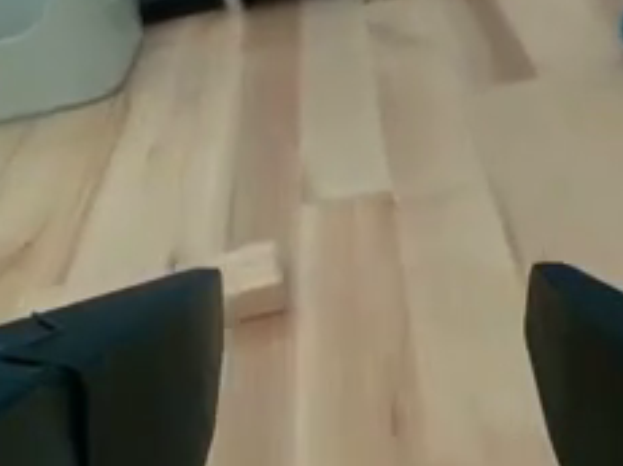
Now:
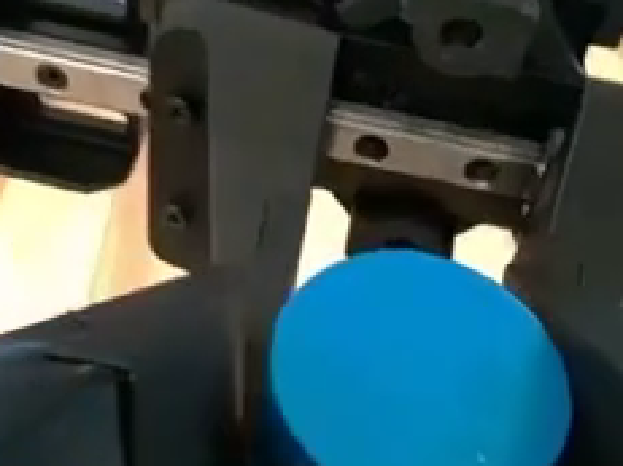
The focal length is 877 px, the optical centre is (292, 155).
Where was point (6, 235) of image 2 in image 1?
[138, 150]
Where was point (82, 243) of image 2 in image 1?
[217, 150]
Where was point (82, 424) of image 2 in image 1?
on the gripper
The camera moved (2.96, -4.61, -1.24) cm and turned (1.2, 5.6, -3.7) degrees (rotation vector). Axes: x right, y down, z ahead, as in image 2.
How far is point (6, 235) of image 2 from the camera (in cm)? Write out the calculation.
In image 1: (138, 150)
Lens distortion: small
Corrected for the turn = (138, 150) rotated by (-1.2, -5.6, 3.7) degrees = (48, 156)
Disparity in y = 156 − 235 = -79 px
Pixels from centre = 156 − 155 = 1 px
Depth = (focal length × move down − pixels from centre × move ahead) / disparity = (877 × (-4.61) − 1 × (-1.24)) / (-79) = (-4042.97 − (-1.24)) / (-79) = -4041.73 / (-79) = 51.2 cm
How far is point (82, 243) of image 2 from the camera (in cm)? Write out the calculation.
In image 1: (217, 150)
Lens distortion: small
Corrected for the turn = (217, 150) rotated by (-1.2, -5.6, 3.7) degrees = (130, 161)
Disparity in y = 161 − 243 = -82 px
Pixels from centre = 161 − 155 = 6 px
Depth = (focal length × move down − pixels from centre × move ahead) / disparity = (877 × (-4.61) − 6 × (-1.24)) / (-82) = (-4042.97 − (-7.44)) / (-82) = -4035.53 / (-82) = 49.2 cm
